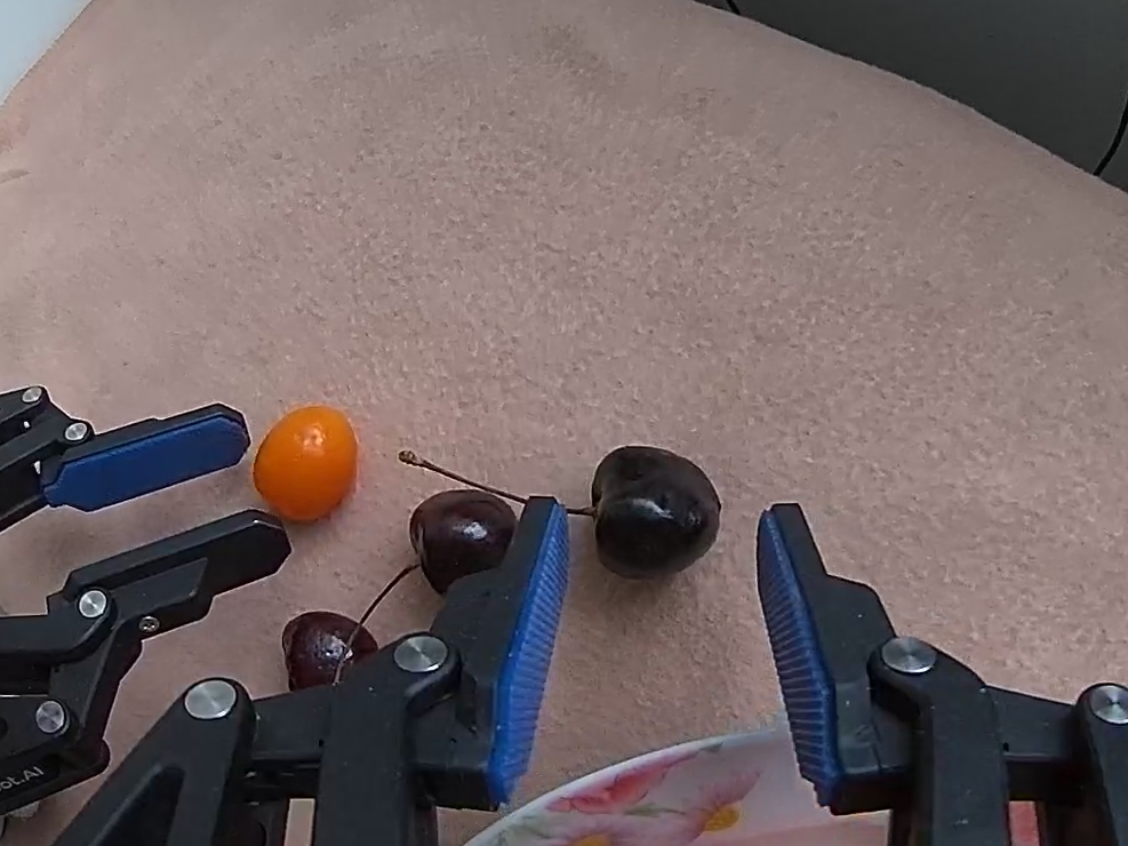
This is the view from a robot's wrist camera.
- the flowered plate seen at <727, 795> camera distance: 0.11m
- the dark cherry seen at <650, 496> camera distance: 0.13m
